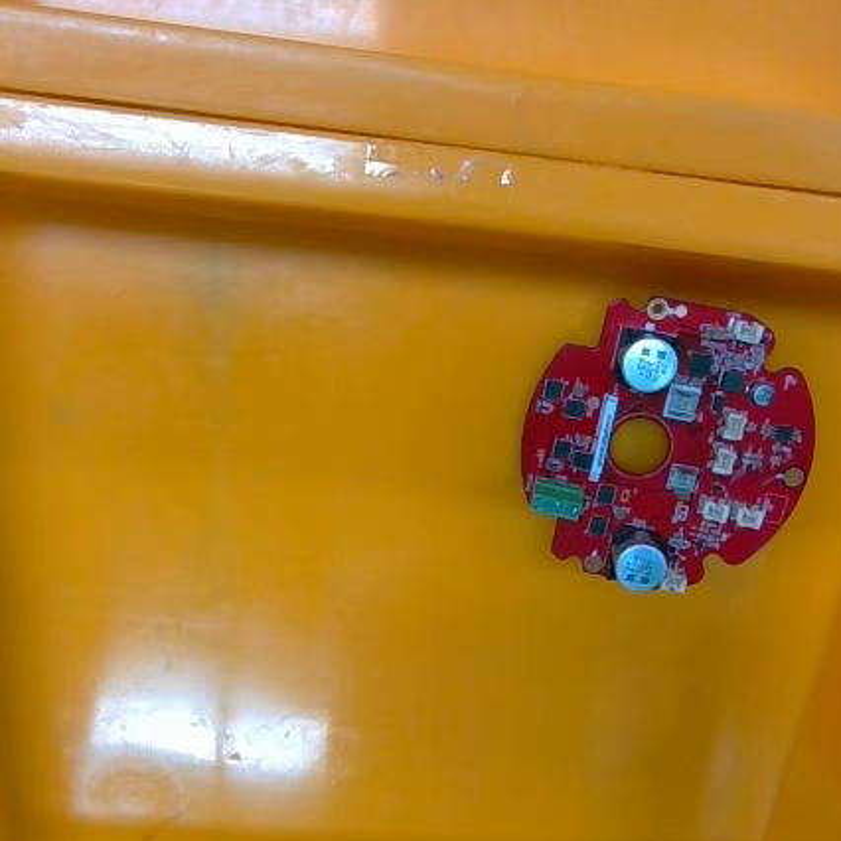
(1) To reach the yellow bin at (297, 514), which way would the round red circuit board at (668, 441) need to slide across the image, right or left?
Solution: Left.
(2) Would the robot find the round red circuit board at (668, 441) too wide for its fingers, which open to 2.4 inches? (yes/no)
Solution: Yes.
